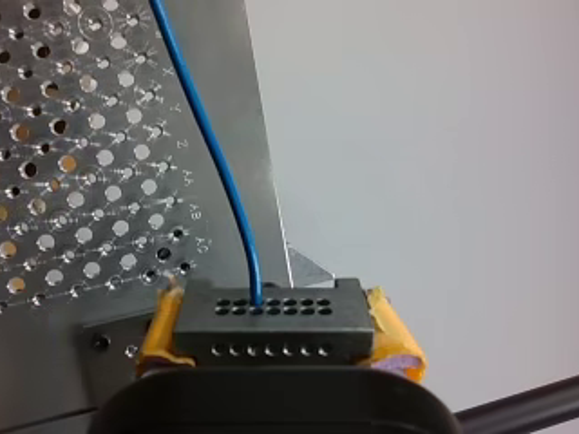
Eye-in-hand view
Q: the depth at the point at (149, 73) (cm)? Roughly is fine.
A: 30 centimetres.
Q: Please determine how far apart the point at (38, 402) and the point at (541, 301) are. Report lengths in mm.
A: 355 millimetres.
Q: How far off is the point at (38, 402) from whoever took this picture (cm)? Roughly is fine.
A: 30 centimetres.
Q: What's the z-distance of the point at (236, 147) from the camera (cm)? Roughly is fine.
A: 32 centimetres.
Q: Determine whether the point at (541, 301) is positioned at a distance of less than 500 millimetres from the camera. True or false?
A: True.
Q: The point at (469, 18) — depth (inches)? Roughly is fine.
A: 15 inches.
